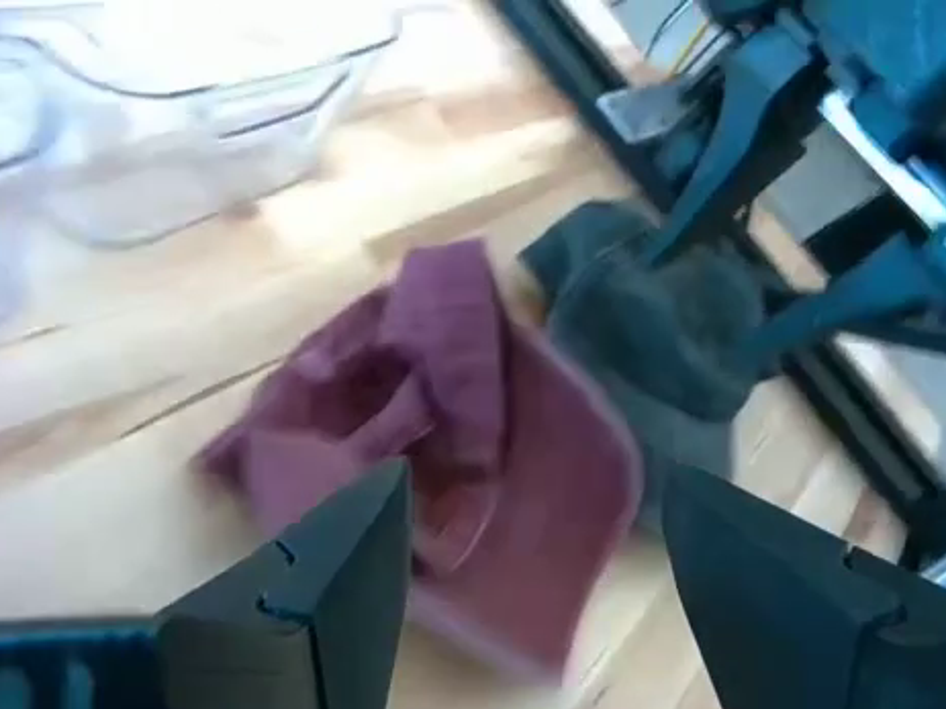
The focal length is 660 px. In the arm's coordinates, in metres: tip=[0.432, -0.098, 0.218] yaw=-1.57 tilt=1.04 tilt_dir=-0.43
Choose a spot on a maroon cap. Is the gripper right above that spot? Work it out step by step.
Maroon cap: at (428, 381)
Going straight down, the gripper lands at: (205, 653)
Offset right in the image ≈ 0.065 m
Offset up in the image ≈ 0.122 m
Image right, in the arm's axes = (cos(yaw), sin(yaw)) = (cos(-1.57), sin(-1.57)) = (0.001, -1.000)
Image up, in the arm's axes = (-sin(yaw), cos(yaw)) = (1.000, 0.001)
Move = offset right × image right + offset up × image up = 0.065 × (0.001, -1.000) + 0.122 × (1.000, 0.001) = (0.122, -0.065) m
New position = tip + move = (0.432, -0.098) + (0.122, -0.065) = (0.554, -0.163) m
Distance to move = √(0.122² + (-0.065)²) = 0.138 m
Lined up (within 0.02 m)? 0.138 ≥ 0.02, so no
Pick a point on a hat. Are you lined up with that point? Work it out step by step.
Hat: at (650, 325)
Going straight down, the gripper lands at: (205, 653)
Offset right in the image ≈ 0.194 m
Offset up in the image ≈ 0.189 m
Image right, in the arm's axes = (cos(yaw), sin(yaw)) = (cos(-1.57), sin(-1.57)) = (0.001, -1.000)
Image up, in the arm's axes = (-sin(yaw), cos(yaw)) = (1.000, 0.001)
Move = offset right × image right + offset up × image up = 0.194 × (0.001, -1.000) + 0.189 × (1.000, 0.001) = (0.189, -0.194) m
New position = tip + move = (0.432, -0.098) + (0.189, -0.194) = (0.621, -0.292) m
Distance to move = √(0.189² + (-0.194)²) = 0.271 m
Lined up (within 0.02 m)? 0.271 ≥ 0.02, so no
